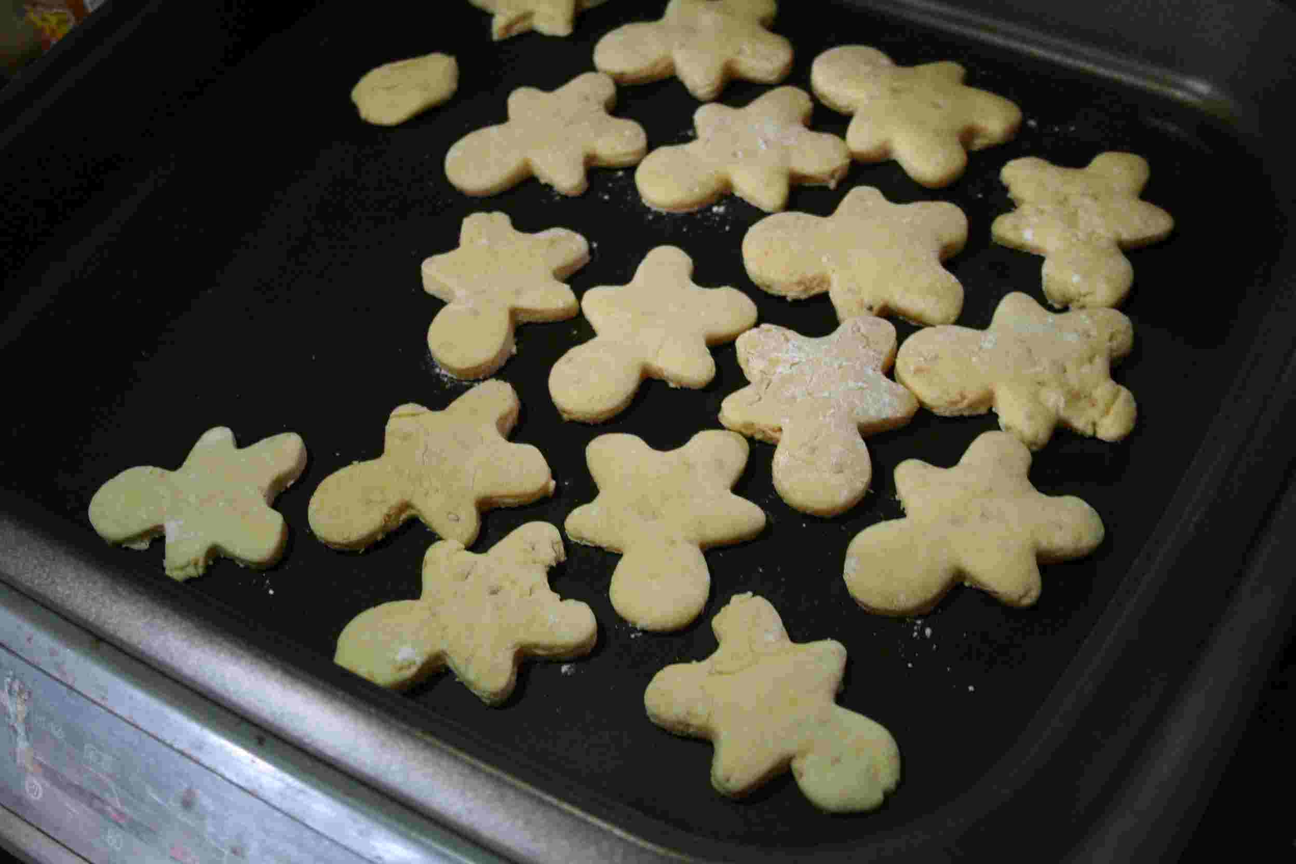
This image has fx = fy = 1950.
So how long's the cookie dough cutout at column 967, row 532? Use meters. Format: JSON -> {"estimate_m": 0.074}
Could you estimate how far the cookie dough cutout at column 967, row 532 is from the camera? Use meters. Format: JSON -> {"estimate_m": 0.581}
